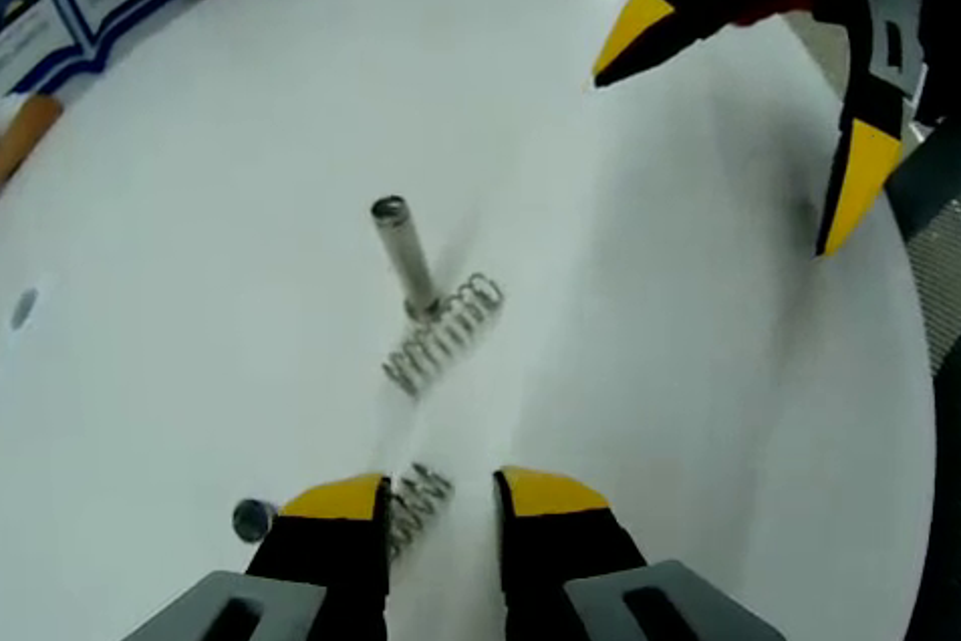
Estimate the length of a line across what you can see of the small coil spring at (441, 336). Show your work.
Real size ~ 5.5 cm
Edge pixels: (395, 383), (495, 283)
Size in the image = sqrt((495 - 395)**2 + (383 - 283)**2) = 141 px
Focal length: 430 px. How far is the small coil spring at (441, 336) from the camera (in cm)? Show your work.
Distance = focal length * real size / size in the image = 430 * 5.5 / 141 = 16.8 cm
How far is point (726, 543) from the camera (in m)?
0.10
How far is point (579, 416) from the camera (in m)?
0.14
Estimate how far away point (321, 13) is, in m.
0.44
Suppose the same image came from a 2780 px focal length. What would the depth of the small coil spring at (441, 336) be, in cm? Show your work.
Distance = focal length * real size / size in the image = 2780 * 5.5 / 141 = 108.4 cm
